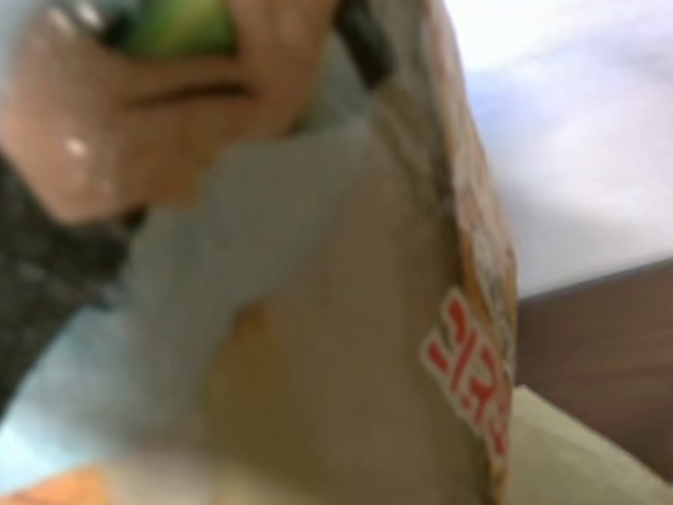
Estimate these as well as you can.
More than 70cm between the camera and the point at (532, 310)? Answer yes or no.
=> no
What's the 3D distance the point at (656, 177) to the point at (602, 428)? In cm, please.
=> 13cm
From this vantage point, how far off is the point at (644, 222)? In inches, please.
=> 10in
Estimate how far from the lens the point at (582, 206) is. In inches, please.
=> 10in
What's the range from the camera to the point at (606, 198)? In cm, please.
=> 24cm
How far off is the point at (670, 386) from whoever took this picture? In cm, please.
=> 24cm
